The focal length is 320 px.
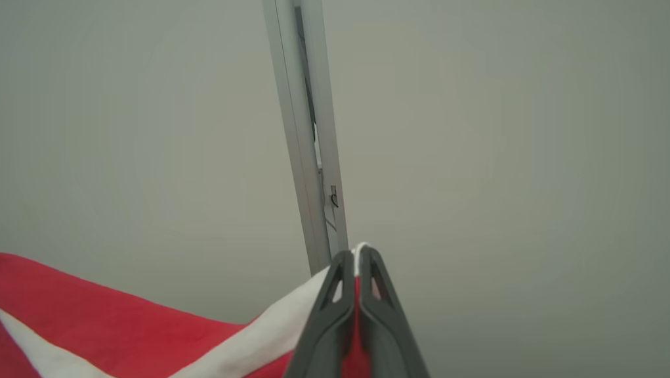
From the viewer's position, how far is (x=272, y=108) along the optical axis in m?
0.50

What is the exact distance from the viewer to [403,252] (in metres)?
0.49

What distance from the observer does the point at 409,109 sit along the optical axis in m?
0.43

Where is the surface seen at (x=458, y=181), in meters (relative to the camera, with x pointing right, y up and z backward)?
(0.164, 0.010, -0.428)

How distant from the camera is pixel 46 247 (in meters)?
0.91

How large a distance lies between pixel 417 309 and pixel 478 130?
29.4 centimetres

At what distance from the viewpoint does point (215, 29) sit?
50.5cm

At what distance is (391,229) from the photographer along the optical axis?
489mm

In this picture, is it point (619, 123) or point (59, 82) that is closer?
point (619, 123)

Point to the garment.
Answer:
[130, 355]

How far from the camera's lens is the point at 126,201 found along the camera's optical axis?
0.70 meters

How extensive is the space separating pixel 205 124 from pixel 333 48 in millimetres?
250

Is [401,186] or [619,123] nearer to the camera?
[619,123]

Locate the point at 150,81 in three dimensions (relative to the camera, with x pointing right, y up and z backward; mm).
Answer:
(-309, 179, -582)

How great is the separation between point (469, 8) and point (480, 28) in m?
0.02

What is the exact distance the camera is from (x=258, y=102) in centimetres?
51.1

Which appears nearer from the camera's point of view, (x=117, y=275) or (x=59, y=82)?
(x=59, y=82)

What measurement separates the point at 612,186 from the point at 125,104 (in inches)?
29.98
